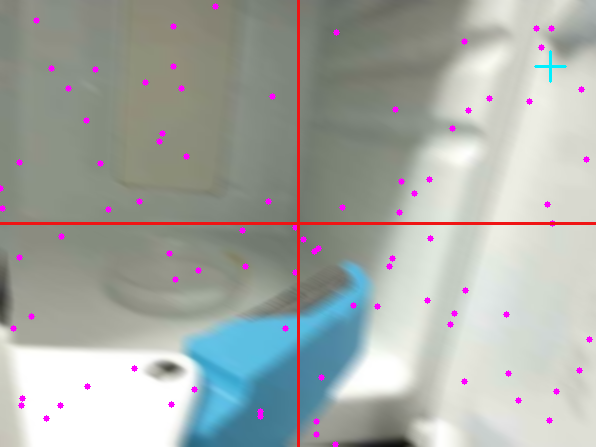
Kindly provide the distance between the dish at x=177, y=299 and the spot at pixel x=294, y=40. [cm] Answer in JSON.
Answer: {"estimate_cm": 26.8}
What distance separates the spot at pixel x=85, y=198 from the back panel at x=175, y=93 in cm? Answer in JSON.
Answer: {"estimate_cm": 13.3}
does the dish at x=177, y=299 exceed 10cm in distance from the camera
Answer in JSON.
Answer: {"estimate": true}
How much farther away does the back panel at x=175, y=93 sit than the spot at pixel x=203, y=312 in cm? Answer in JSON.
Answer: {"estimate_cm": 11.5}
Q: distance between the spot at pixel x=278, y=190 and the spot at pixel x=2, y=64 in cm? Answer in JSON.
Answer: {"estimate_cm": 26.2}
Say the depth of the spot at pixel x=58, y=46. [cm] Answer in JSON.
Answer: {"estimate_cm": 37.0}
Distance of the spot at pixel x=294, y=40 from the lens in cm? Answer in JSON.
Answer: {"estimate_cm": 40.0}
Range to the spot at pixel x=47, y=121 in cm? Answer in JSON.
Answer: {"estimate_cm": 38.3}
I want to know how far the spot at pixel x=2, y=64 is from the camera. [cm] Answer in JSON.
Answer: {"estimate_cm": 34.9}
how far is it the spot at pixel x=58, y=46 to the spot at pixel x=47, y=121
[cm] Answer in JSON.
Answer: {"estimate_cm": 6.7}
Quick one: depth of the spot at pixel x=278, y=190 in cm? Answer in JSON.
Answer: {"estimate_cm": 43.9}
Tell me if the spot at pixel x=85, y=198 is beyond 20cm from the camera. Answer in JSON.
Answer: {"estimate": true}
